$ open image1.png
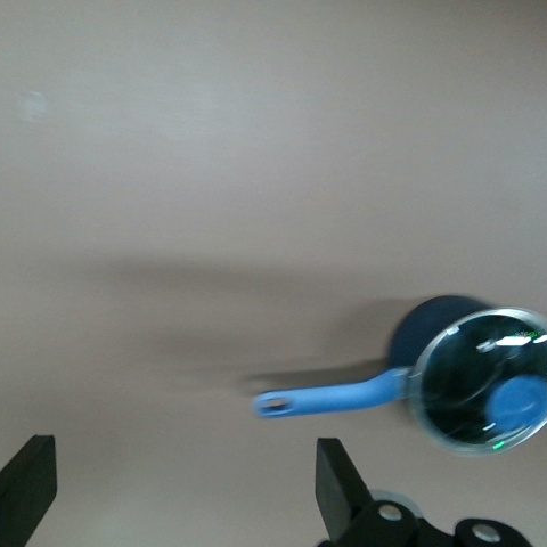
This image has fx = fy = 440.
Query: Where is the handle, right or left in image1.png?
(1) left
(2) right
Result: 2
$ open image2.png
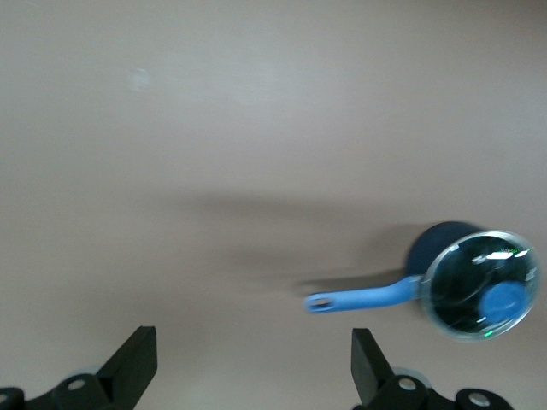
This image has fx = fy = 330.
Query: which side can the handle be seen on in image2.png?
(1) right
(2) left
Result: 1
